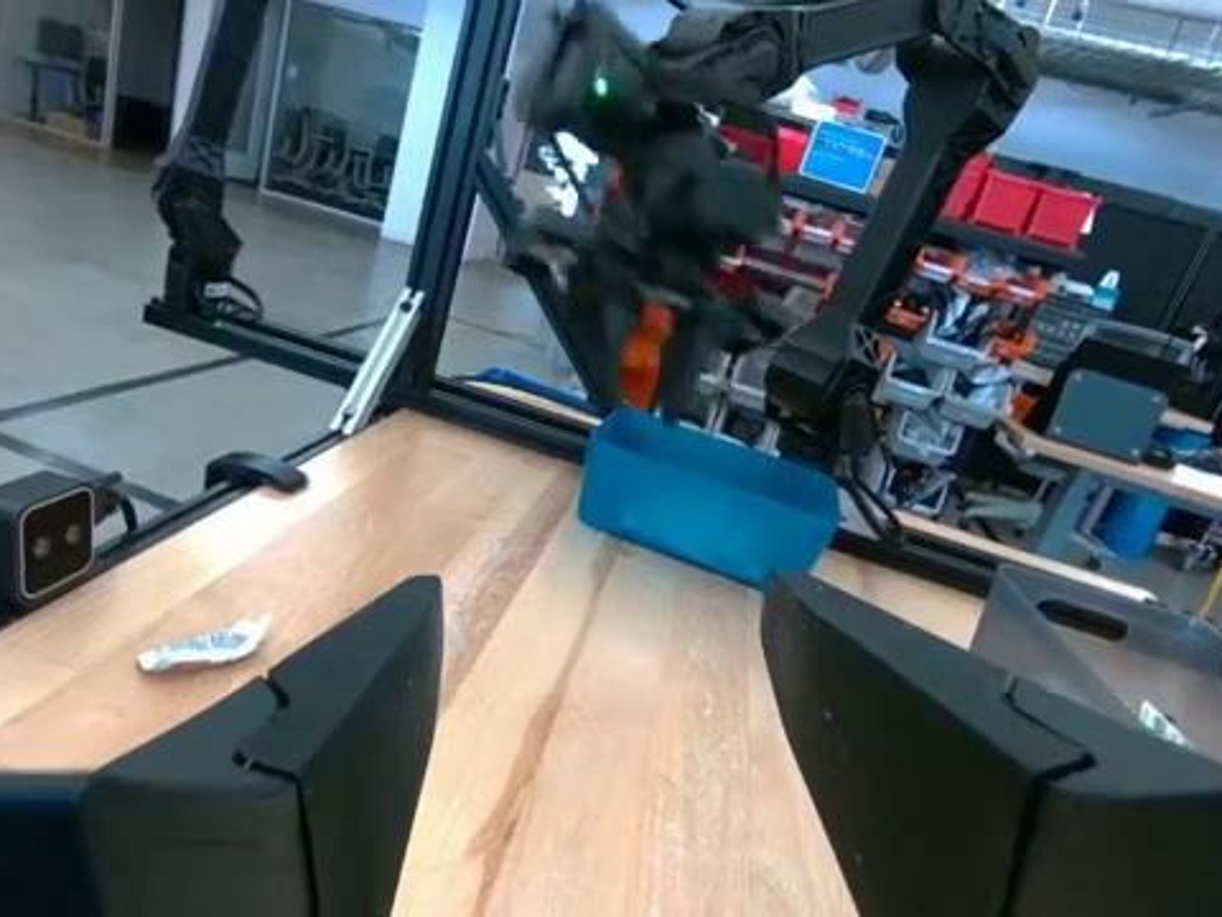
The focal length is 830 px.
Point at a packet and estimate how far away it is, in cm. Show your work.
Position in the image: (202, 648)
Edges: (142, 670), (269, 631)
Size in pixels = √((269 - 142)² + (670 - 631)²) = 133 px
Actual size ≈ 6.0 cm
Distance = focal length × actual size / size in pixels = 830 × 6.0 / 133 = 37.4 cm
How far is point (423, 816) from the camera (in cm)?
31.4
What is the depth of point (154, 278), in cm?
414.8
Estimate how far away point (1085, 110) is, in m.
3.723
